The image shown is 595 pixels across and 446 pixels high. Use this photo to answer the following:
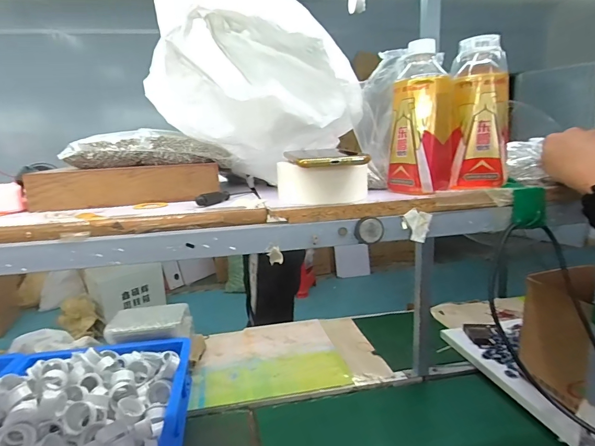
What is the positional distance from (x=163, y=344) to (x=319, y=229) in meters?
0.706

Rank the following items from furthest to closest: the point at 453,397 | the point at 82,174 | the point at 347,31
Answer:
1. the point at 347,31
2. the point at 453,397
3. the point at 82,174

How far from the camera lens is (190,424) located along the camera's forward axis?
828 millimetres

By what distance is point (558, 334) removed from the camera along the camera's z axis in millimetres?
805

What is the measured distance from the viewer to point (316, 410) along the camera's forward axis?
920 millimetres

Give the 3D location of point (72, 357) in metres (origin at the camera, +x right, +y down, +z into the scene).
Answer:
(-0.533, 0.318, 0.822)

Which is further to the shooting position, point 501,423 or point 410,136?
point 501,423

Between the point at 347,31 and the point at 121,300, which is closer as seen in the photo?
the point at 347,31

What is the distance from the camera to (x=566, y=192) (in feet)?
1.461

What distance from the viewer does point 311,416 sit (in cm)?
91.5

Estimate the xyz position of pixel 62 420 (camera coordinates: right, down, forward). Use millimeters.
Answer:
(-436, 365, 648)

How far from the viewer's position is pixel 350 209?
0.400 m

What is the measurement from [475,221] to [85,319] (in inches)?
104.74

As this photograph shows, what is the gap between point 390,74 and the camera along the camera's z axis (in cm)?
46.8

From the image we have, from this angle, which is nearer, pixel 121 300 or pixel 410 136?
pixel 410 136

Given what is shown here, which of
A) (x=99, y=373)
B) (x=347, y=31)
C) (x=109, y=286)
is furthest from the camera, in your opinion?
(x=109, y=286)

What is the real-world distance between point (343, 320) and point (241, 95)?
3.230 ft

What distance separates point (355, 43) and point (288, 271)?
1147 millimetres

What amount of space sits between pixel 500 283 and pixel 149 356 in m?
1.833

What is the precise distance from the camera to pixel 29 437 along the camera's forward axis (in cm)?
61.0

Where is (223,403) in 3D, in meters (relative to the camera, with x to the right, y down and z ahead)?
(-0.186, 0.443, 0.893)

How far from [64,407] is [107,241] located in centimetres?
52.3

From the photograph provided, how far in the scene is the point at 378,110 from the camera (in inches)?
18.91
